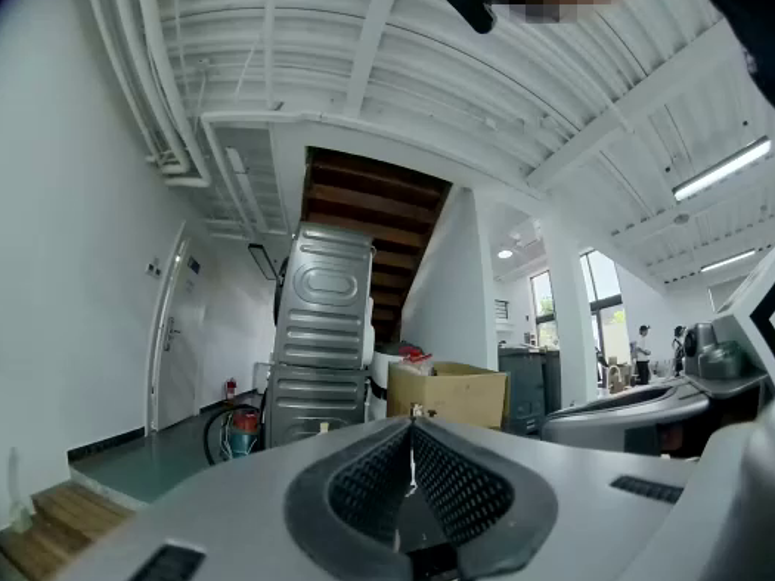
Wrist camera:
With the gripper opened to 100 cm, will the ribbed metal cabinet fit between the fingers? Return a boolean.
true
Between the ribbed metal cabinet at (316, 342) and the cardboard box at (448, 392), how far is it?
71.5 cm
